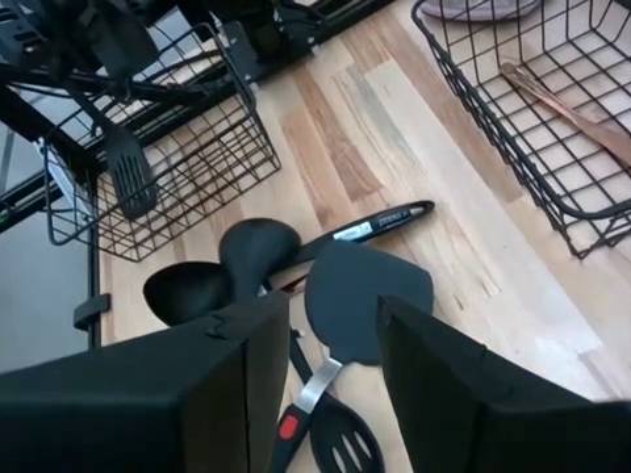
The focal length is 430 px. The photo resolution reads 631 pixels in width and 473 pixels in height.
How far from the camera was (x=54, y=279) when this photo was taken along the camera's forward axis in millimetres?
1983

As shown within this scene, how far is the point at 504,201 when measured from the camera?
427 millimetres

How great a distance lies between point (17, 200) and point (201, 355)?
86.7 centimetres

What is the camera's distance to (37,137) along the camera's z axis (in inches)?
24.22

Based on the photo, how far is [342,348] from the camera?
16.07 inches

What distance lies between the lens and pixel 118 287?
1.850 feet

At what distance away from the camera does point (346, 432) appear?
37.3 cm

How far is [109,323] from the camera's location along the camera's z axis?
1.769 feet

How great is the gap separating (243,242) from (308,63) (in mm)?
326

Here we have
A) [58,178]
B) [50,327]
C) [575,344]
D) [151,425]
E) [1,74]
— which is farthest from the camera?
[50,327]

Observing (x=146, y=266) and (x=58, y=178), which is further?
(x=58, y=178)

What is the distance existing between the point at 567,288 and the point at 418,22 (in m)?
0.28

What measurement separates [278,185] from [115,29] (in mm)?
246

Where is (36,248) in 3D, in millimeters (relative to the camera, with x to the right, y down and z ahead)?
(-1468, 66, 2153)

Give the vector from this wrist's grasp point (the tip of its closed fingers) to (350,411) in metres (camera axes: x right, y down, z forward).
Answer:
(0.025, 0.132, 0.259)

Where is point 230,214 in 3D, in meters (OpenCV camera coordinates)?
(-0.111, -0.028, 0.552)

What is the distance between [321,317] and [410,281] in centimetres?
9.3

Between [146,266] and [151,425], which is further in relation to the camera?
[146,266]

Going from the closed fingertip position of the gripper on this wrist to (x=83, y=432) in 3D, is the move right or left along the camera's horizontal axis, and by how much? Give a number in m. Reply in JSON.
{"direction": "left", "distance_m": 0.024}

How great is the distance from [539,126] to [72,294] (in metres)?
2.00

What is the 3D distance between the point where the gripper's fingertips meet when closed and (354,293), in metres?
0.31

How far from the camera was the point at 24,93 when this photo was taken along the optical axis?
0.59m

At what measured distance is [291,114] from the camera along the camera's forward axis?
59.7cm

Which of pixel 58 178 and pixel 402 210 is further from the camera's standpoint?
pixel 58 178

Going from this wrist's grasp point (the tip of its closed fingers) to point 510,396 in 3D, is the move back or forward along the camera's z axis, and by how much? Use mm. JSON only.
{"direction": "back", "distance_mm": 49}

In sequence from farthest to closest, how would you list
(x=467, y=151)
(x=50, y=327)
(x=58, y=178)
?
(x=50, y=327) > (x=58, y=178) > (x=467, y=151)

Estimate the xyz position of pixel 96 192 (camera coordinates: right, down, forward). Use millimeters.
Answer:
(-358, -72, 678)
